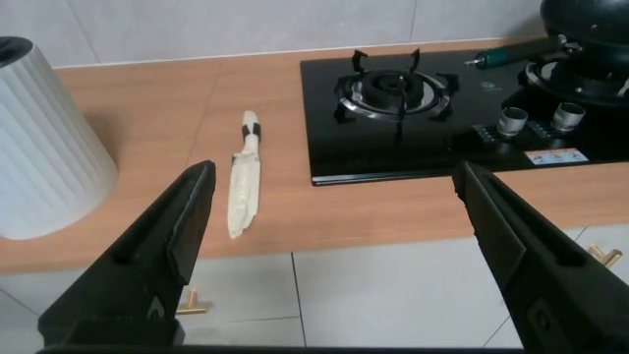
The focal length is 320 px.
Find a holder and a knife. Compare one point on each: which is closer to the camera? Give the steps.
Holder: at (44, 147), depth ~ 36.2 cm
Knife: at (246, 177), depth ~ 40.9 cm
Compare the depths: 36.2 < 40.9
Closer: holder
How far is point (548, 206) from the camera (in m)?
0.404
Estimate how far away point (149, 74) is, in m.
0.645
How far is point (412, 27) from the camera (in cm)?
76.6
